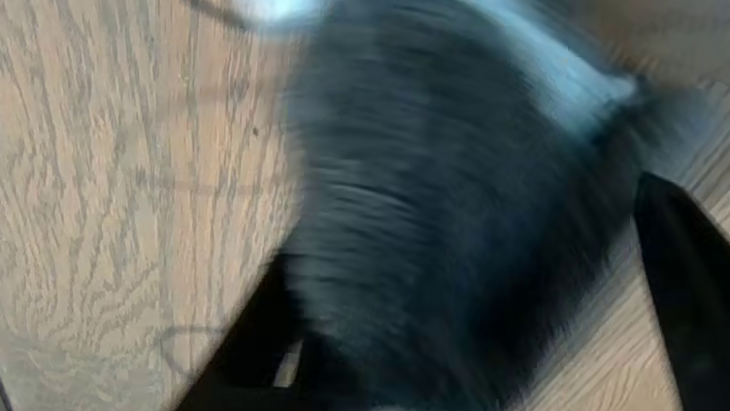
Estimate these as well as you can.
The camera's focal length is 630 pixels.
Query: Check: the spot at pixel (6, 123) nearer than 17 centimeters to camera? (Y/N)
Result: N
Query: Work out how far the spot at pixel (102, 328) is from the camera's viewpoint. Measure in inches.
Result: About 16.1 inches
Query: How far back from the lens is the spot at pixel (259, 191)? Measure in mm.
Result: About 294 millimeters
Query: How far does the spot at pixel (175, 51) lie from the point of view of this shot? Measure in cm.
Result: About 24.8 centimeters
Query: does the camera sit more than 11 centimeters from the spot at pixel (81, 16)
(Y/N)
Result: Y
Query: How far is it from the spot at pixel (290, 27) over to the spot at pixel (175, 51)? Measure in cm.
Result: About 4.8 centimeters
